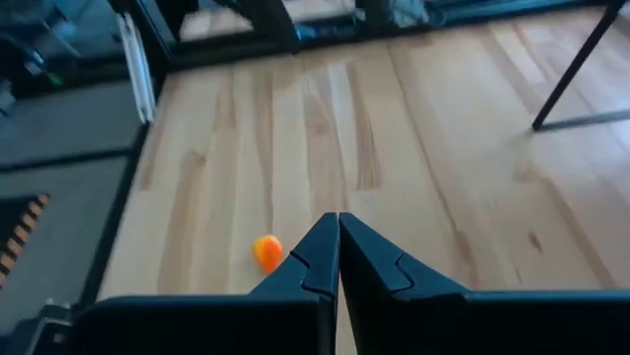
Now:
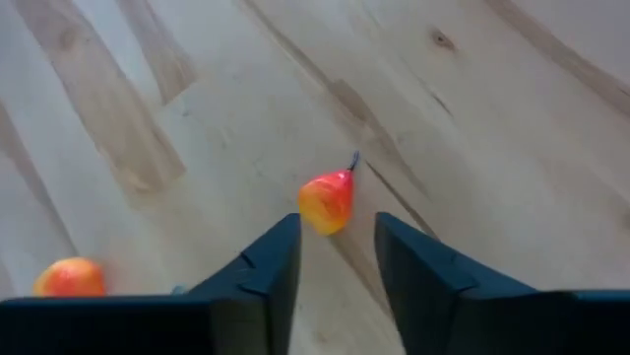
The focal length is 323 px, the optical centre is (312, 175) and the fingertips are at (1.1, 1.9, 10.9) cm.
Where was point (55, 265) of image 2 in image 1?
[266, 236]
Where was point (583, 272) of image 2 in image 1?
out of view
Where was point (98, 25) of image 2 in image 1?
[340, 132]
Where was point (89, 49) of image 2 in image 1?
[330, 143]
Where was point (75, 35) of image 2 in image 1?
[326, 129]
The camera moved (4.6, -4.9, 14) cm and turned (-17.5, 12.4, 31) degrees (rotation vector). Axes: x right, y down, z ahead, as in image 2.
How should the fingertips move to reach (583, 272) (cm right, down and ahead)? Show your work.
In image 1: out of view, so can't triangulate
Estimated depth ≈ 15.6 cm
Right of the camera ≈ 13.3 cm
Down from the camera ≈ 4.8 cm
From the fingertips = (right, down, depth) − fingertips = (13.3, 4.8, 15.6) − (1.1, 1.9, 10.9) = (12.2, 2.9, 4.7) cm
Between the fingers? no
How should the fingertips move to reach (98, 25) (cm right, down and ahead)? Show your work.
In image 1: (340, 132)
Lens distortion: small
Corrected for the turn = (340, 132) rotated by (17.5, -12.4, -31) degrees = (214, 38)
Disparity in x = 214 − 98 = 116 px
Pixels from centre = 214 − 312 = -98 px
Depth = (focal length × move right − pixels from centre × move ahead) / disparity = (323 × 4.6 − (-98) × 14) / 116 = (1485.8 − (-1372)) / 116 = 2857.8 / 116 = 24.6 cm
Right of the camera ≈ -16.5 cm
Down from the camera ≈ -11.6 cm
From the fingertips = (right, down, depth) − fingertips = (-16.5, -11.6, 24.6) − (1.1, 1.9, 10.9) = (-17.6, -13.5, 13.7) cm
Between the fingers? no
